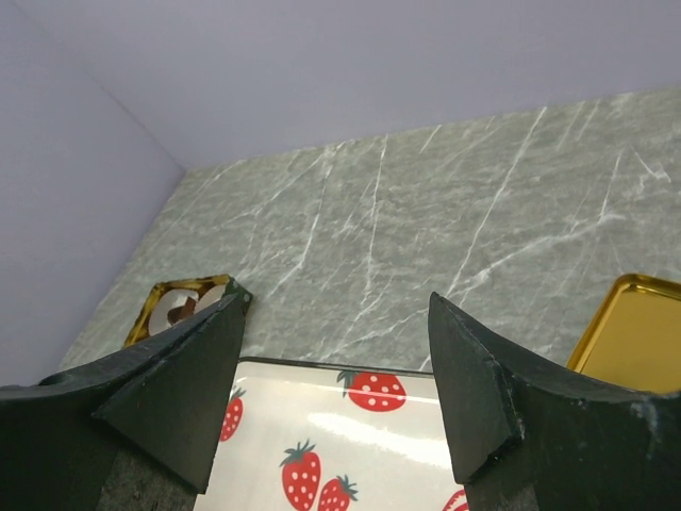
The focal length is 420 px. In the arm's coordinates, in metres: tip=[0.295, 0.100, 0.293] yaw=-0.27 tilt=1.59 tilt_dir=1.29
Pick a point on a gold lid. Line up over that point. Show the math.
Gold lid: pixel (637, 329)
Spot straight below the gripper: (506, 478)
Gap right in the image ≈ 0.134 m
Gap up in the image ≈ 0.100 m
Image right, in the arm's axes = (cos(yaw), sin(yaw)) = (cos(-0.27), sin(-0.27)) = (0.964, -0.267)
Image up, in the arm's axes = (-sin(yaw), cos(yaw)) = (0.267, 0.964)
Move = gap right · image right + gap up · image up = 0.134 · (0.964, -0.267) + 0.100 · (0.267, 0.964) = (0.156, 0.061) m
Target = tip + move = (0.295, 0.100) + (0.156, 0.061) = (0.451, 0.161) m
Distance to move = √(0.156² + 0.061²) = 0.168 m
Already lined up (within 0.02 m)? 0.168 ≥ 0.02, so no
